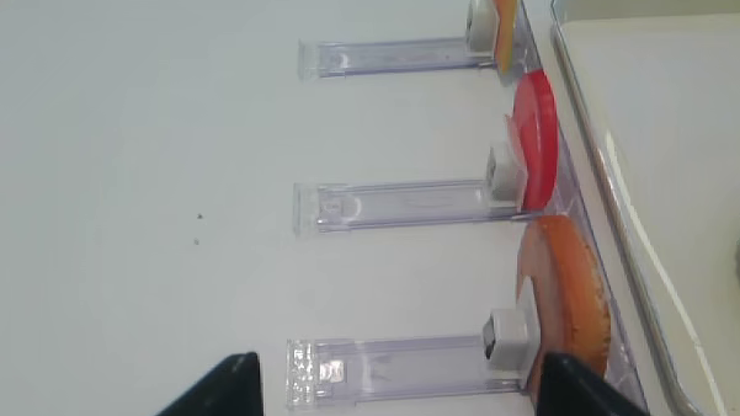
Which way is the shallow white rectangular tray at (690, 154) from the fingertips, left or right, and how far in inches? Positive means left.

-8.0

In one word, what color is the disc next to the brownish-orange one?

Red

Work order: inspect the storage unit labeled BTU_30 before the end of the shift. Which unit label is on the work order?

The unit label on the work order is BTU_30.

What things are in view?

Colored discs, clear plastic strips, white blocks, a tray and dark gripper tips.

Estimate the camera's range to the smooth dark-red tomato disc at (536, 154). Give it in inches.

13.4

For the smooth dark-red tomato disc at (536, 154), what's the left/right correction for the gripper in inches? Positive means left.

-3.2

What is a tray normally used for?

A tray is normally used for holding or carrying things.

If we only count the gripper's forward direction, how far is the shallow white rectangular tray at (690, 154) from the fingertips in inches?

12.0

